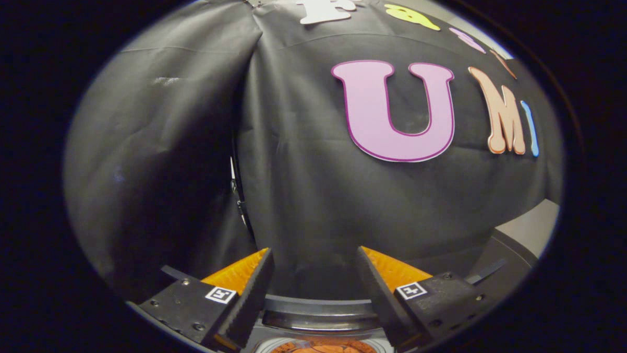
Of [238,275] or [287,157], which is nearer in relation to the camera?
[238,275]

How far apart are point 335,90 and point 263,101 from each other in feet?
0.501

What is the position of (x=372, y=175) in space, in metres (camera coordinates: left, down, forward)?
(-0.114, -0.002, 0.317)

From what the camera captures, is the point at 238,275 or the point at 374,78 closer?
the point at 238,275

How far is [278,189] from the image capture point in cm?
34.0

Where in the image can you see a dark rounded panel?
(506, 254)

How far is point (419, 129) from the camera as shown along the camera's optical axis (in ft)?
0.899

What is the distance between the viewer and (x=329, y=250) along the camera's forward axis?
1.133 feet

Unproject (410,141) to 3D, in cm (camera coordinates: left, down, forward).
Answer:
(-18.4, -7.9, 28.2)

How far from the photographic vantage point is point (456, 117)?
0.802 feet

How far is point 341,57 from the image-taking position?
11.02 inches

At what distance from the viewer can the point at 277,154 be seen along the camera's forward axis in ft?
1.096

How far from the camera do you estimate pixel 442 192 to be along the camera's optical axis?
0.276 m

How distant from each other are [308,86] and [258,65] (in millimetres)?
142

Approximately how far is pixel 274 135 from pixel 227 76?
0.195 metres

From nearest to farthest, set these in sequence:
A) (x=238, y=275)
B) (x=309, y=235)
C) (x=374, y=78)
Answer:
(x=238, y=275), (x=374, y=78), (x=309, y=235)

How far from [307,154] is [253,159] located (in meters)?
0.116

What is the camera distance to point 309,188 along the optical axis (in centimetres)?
34.0

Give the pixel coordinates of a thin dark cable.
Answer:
(240, 195)
